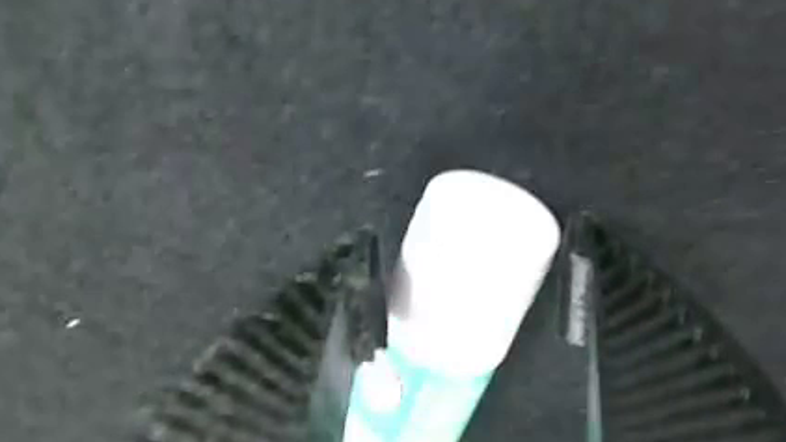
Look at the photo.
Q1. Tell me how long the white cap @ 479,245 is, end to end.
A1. 30mm

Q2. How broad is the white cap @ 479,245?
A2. 20mm

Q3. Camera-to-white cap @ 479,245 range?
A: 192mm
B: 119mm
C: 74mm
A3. B

